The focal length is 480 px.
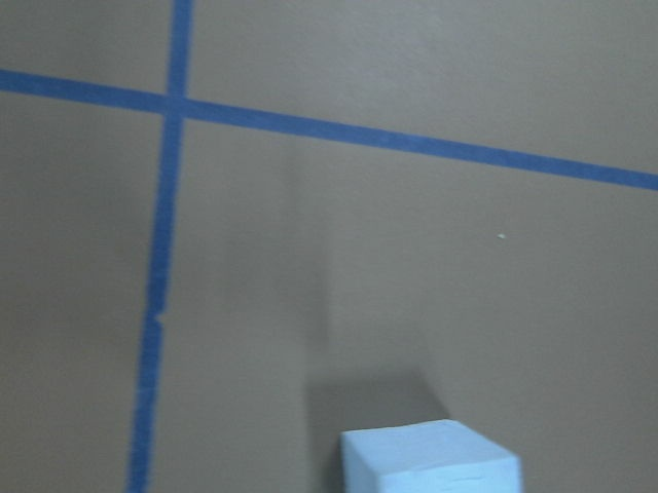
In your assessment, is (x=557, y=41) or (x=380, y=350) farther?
(x=557, y=41)

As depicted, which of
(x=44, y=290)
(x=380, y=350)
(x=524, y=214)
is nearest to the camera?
(x=44, y=290)

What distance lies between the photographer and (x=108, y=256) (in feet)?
0.73

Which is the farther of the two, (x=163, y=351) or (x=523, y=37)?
(x=523, y=37)

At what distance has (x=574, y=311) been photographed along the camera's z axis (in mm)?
273

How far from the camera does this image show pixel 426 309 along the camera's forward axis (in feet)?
0.83

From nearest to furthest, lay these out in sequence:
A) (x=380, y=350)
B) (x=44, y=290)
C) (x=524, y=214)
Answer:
(x=44, y=290) → (x=380, y=350) → (x=524, y=214)

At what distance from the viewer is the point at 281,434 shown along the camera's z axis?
0.23 metres

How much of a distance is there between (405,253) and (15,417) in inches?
7.79

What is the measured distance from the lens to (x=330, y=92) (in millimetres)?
251

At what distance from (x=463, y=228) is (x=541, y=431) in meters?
0.12

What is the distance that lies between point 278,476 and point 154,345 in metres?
0.09

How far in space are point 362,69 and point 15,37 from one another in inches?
6.55

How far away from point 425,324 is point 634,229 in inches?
5.69

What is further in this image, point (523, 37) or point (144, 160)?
point (523, 37)

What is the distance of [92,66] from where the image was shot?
225mm

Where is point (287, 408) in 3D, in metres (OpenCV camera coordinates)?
(-0.020, 0.079, 0.235)

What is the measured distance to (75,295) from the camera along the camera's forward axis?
0.22 meters

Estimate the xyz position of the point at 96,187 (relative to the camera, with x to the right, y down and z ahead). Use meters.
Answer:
(-0.109, -0.029, 0.223)

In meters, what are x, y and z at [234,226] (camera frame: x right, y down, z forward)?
(-0.046, -0.011, 0.236)

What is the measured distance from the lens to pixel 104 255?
0.22 metres

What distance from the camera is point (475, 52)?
0.27m

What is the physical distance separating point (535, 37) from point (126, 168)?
239mm
